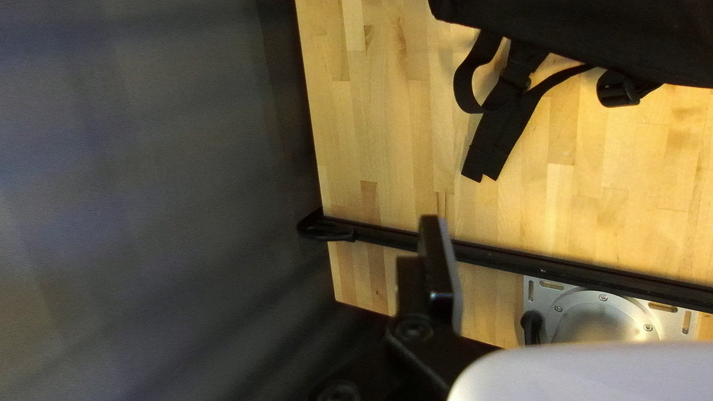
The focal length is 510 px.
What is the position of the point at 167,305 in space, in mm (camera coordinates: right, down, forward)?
(-262, 147, 719)

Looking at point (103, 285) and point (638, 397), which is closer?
point (638, 397)

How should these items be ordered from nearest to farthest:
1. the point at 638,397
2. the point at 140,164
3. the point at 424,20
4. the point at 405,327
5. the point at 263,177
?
the point at 638,397, the point at 405,327, the point at 424,20, the point at 140,164, the point at 263,177

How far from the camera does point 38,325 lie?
59.0 centimetres

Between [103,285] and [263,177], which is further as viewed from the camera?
[263,177]

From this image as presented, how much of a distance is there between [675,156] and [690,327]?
0.632ft

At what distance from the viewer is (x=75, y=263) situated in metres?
0.61

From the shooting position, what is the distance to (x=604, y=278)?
0.56 m

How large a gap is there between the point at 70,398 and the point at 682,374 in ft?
2.34

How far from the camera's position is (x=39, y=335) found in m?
0.59

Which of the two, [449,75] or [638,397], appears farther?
[449,75]

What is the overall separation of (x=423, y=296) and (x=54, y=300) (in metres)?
0.61

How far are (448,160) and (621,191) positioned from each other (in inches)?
7.72

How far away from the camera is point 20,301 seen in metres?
0.57

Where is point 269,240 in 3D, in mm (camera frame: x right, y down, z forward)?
(-145, 68, 858)

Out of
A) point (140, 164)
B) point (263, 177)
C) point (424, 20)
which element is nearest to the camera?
point (424, 20)

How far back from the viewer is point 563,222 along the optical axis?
568 millimetres

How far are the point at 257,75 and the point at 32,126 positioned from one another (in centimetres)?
32.7

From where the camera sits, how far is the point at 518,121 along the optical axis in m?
0.52

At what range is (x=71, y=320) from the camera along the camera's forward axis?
61.9 cm

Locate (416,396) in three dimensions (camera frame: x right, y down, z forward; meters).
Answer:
(0.012, 0.040, 0.103)

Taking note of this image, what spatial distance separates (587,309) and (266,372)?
0.56m

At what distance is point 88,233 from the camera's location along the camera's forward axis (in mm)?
622
